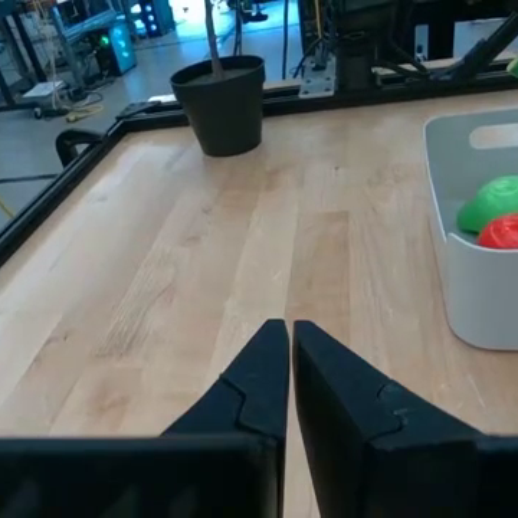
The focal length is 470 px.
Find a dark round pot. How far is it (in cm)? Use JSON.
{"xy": [222, 102], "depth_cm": 55.0}
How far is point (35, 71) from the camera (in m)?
4.297
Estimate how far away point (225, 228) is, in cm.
46.1
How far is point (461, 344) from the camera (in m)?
0.296
